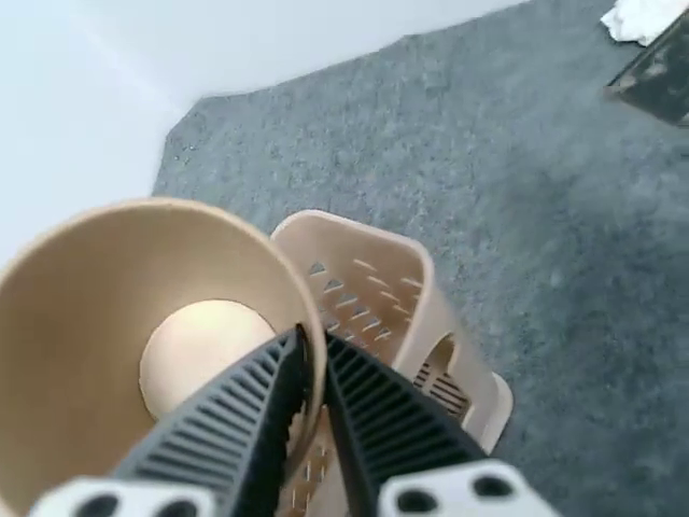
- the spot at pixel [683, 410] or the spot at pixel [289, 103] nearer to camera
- The spot at pixel [683, 410].
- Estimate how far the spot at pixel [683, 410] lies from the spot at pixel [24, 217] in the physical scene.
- 50.6 centimetres.
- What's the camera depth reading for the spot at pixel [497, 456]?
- 26.8 centimetres.
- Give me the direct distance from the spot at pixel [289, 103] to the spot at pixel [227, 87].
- 10.8 centimetres.
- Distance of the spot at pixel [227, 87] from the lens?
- 57.6 centimetres.
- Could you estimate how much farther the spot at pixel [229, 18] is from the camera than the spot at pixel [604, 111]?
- 15.6 centimetres.
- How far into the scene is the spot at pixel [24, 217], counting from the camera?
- 43.6 centimetres.
